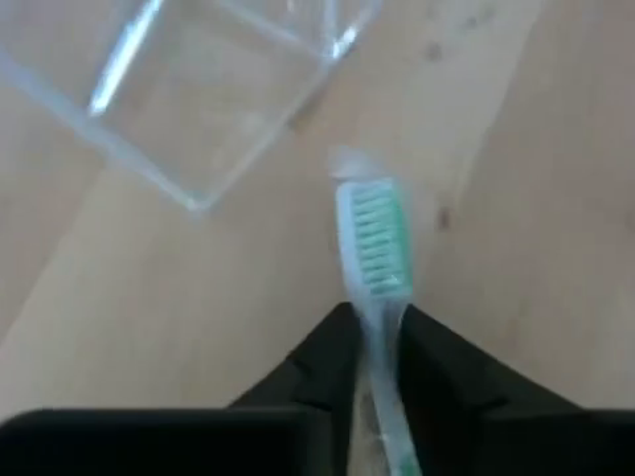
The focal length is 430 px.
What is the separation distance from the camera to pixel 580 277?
0.110 meters

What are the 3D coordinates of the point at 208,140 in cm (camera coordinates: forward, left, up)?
(12.0, 3.0, 2.7)

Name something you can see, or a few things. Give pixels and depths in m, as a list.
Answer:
- green-bristled toothbrush (375, 251): 0.101 m
- cup (209, 91): 0.123 m

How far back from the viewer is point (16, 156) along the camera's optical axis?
12.1 centimetres

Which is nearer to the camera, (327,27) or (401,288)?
(401,288)

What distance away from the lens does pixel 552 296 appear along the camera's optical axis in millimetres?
110

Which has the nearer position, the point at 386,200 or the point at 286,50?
the point at 386,200

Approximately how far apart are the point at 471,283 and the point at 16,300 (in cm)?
12.0

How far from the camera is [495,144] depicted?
0.118m

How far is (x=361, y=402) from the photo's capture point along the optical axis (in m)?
0.098

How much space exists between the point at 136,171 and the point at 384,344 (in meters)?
0.081

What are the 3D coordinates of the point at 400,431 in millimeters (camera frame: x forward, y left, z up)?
(96, -19, -44)

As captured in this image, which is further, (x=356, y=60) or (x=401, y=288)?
(x=356, y=60)

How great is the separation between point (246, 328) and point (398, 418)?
0.142 feet

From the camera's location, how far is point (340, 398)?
66 mm

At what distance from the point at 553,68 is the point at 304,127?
0.074 meters

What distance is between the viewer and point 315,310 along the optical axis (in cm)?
11.1

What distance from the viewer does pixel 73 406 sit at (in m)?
0.109
